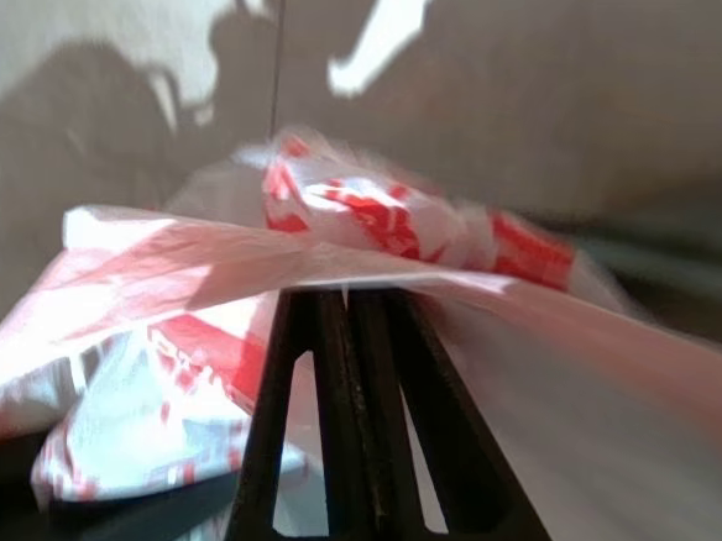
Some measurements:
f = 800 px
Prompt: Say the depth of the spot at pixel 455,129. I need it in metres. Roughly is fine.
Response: 0.42 metres

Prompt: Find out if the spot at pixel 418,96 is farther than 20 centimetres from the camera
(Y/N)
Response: Y

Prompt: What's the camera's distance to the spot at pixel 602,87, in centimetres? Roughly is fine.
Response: 38 centimetres

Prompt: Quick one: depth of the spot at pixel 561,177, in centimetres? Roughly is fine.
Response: 41 centimetres

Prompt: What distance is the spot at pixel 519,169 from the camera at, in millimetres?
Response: 416 millimetres

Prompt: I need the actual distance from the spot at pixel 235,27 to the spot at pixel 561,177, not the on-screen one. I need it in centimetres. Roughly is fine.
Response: 21 centimetres

